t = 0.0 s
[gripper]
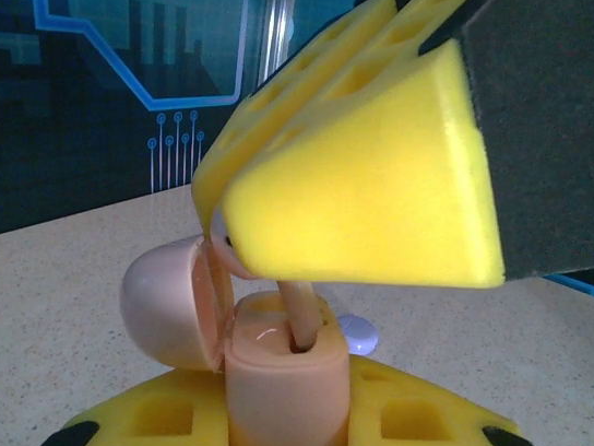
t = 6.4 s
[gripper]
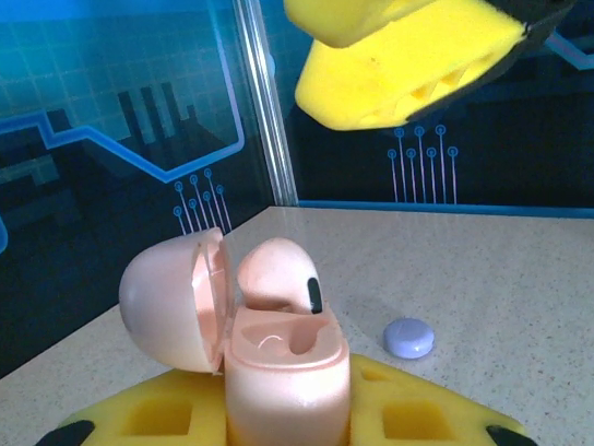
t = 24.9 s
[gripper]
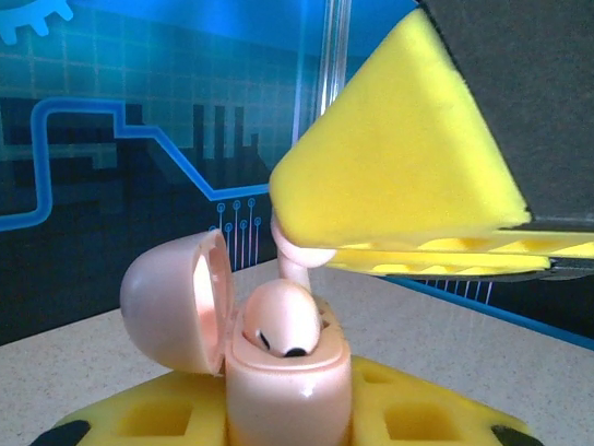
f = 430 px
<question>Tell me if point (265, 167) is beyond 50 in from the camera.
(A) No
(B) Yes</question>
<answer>A</answer>
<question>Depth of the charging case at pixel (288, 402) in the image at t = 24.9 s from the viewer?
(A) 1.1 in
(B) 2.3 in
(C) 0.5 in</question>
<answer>B</answer>
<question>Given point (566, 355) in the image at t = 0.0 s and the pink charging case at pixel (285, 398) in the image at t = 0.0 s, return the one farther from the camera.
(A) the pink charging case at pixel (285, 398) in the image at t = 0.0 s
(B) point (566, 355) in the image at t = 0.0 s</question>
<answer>B</answer>
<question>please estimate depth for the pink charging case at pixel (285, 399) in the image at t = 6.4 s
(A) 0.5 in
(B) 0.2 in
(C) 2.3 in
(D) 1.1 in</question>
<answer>C</answer>
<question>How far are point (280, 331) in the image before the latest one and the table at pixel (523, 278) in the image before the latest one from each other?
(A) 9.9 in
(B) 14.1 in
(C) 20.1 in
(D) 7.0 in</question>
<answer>C</answer>
